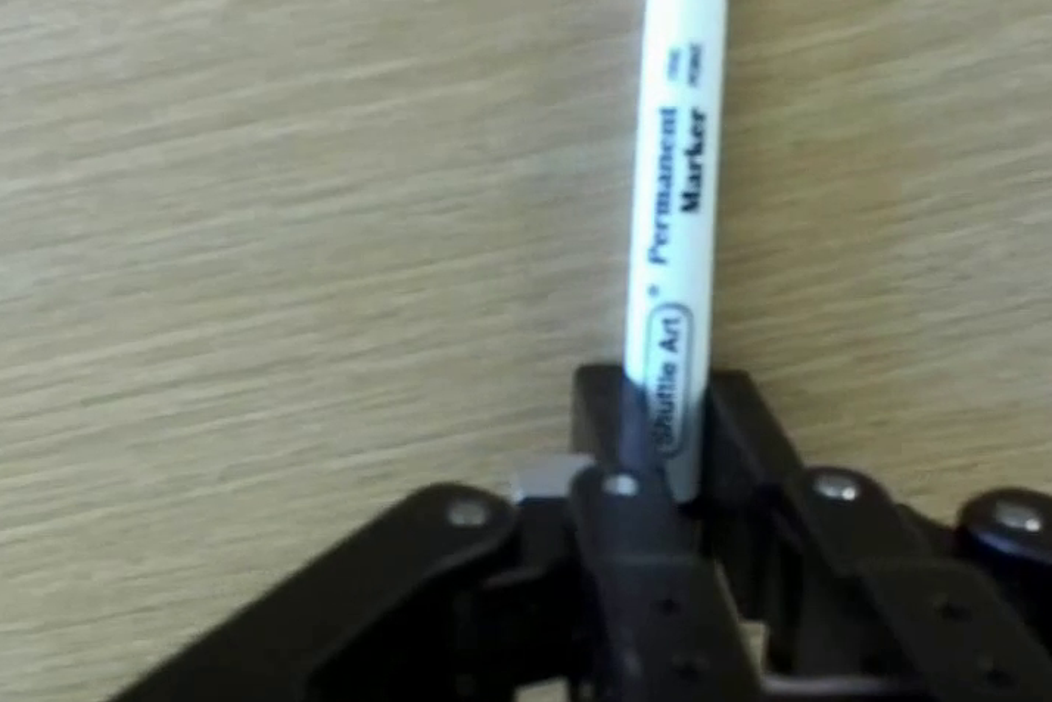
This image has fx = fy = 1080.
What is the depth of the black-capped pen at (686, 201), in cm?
15.4
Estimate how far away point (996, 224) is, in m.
0.163
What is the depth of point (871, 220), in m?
0.163
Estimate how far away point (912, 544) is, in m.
0.114
